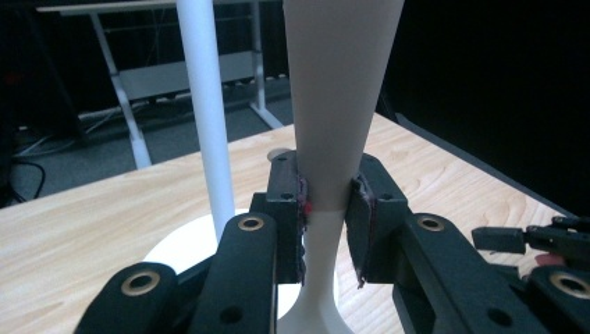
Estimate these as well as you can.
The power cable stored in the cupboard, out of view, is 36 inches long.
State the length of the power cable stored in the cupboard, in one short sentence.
The power cable is 36 inches long.
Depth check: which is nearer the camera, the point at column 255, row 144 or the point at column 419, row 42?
the point at column 255, row 144
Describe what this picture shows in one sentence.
A black two-fingered gripper holds a pale, tapered object above a light wood-grain table, with a white pole and round white base behind it.
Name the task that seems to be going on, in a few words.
Gripping a pale, tapered object
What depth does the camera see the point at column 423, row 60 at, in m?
1.53m
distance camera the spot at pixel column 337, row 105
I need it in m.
0.07m
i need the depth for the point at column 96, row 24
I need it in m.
1.26m
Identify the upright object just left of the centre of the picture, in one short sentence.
It is a slim white pole.
